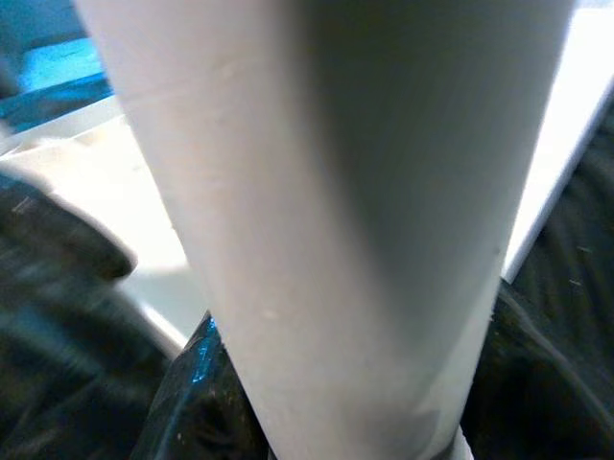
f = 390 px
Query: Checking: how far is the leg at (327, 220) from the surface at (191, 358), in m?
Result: About 0.033 m, straight-line.
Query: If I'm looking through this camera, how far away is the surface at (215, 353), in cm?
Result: It's 6.1 cm away.
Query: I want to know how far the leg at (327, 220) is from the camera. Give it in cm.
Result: 4.8 cm, roughly.
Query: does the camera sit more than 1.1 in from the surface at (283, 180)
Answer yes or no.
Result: Yes.
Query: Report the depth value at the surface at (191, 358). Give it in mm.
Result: Approximately 62 mm.
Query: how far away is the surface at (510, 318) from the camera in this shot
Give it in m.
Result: Close to 0.061 m.
